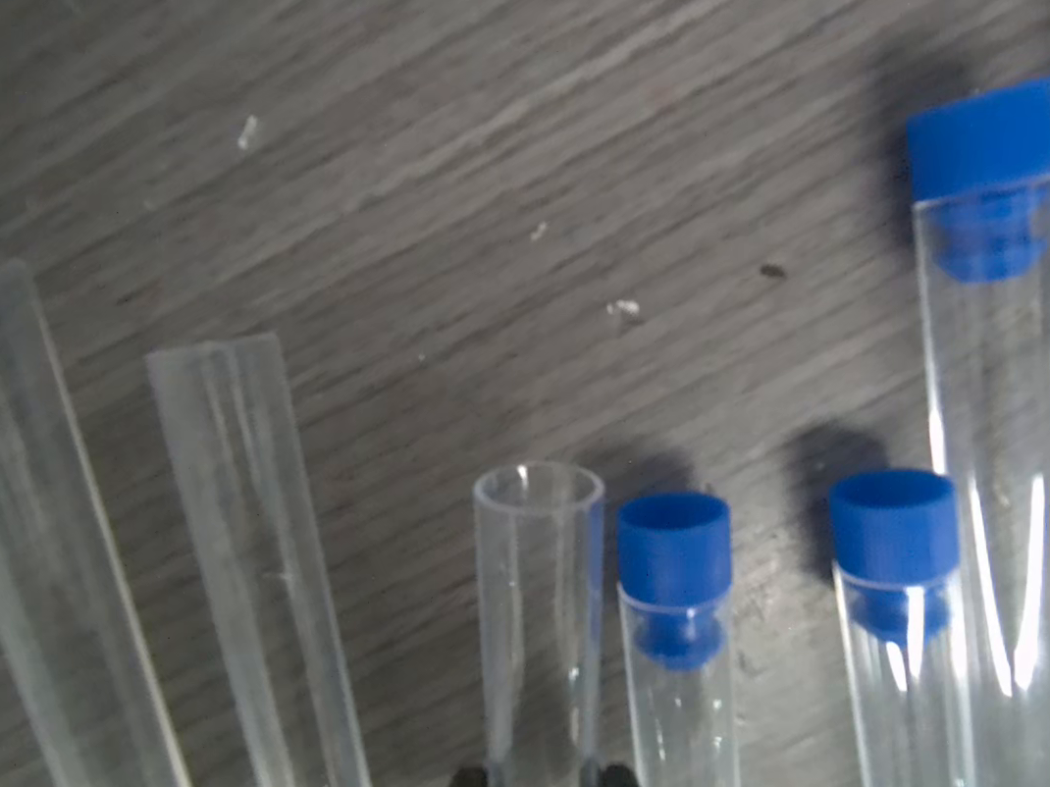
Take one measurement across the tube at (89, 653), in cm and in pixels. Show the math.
True span ≈ 2.1 cm
Edges: (15, 680), (140, 635)
Span in the image = √((140 - 15)² + (680 - 635)²) = 133 px
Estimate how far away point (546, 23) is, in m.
0.083
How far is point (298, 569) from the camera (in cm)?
9.6
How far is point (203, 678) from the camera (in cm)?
10.0
